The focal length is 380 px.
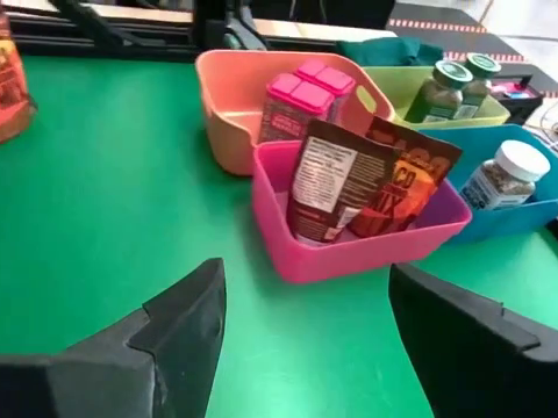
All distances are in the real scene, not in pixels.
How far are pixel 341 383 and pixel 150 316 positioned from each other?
10.08 inches

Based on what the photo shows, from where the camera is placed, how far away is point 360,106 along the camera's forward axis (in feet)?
1.542

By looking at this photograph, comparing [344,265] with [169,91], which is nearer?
[344,265]

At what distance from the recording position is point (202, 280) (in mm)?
90

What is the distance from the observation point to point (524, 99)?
1842 millimetres

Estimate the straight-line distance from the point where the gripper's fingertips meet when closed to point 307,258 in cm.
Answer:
18.7

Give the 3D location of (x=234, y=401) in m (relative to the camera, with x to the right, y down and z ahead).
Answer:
(-0.032, 0.137, 0.265)

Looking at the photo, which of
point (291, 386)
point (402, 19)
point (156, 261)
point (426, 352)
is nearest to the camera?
point (426, 352)

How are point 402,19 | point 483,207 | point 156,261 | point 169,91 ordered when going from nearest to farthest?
point 156,261, point 483,207, point 169,91, point 402,19

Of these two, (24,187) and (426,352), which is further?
(24,187)

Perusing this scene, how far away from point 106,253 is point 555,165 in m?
0.504

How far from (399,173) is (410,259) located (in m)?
0.092

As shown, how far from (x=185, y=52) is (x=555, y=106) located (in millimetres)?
3211

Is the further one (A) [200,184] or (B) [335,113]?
(B) [335,113]

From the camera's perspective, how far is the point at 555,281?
0.405 meters

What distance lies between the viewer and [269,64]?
1.501ft

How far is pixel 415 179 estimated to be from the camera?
1.114 ft

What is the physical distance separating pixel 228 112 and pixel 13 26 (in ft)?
1.064

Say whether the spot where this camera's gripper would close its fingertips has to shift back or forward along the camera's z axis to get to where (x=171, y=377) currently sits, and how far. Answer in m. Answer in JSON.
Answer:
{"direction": "back", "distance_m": 0.044}

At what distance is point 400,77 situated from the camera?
0.532 metres

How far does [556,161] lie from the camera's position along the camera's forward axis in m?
0.447

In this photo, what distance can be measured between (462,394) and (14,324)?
305 millimetres

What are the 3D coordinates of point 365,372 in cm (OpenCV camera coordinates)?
(6.9, 13.0, 29.8)

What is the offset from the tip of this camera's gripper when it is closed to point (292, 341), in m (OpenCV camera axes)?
(0.001, 0.088, 0.194)

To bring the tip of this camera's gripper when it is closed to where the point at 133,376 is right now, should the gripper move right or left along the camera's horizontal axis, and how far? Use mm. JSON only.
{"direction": "left", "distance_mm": 30}

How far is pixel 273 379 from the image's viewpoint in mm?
280

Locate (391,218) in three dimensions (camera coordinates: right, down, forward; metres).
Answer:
(0.109, 0.010, 0.366)
